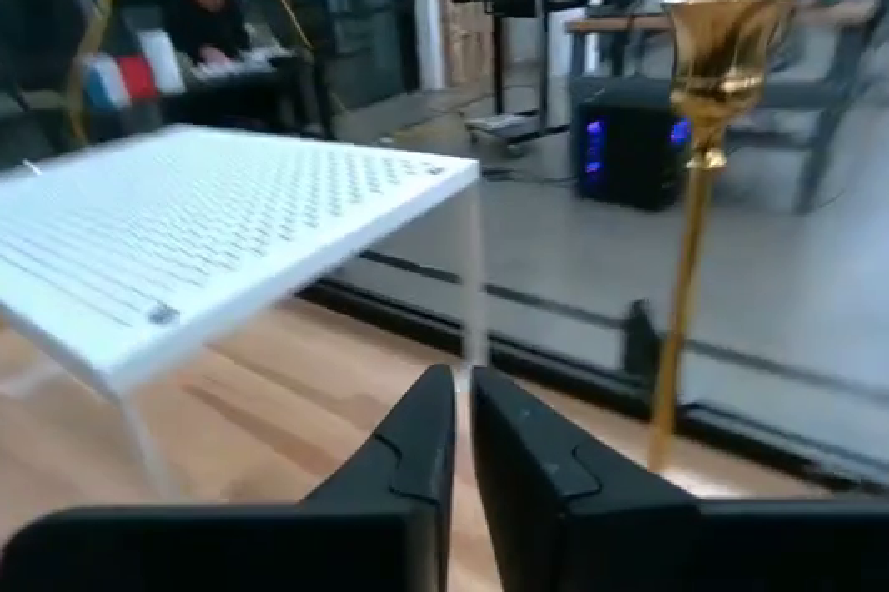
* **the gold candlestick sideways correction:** 2.6 inches right
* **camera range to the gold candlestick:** 5.2 inches
